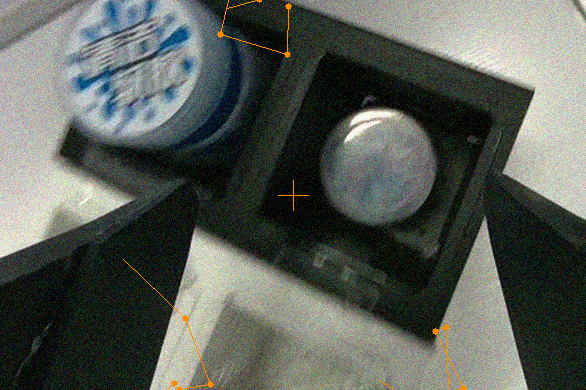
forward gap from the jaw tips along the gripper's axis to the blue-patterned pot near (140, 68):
0.056 m
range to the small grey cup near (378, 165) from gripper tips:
0.058 m
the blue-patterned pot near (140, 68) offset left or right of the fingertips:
0.076 m left
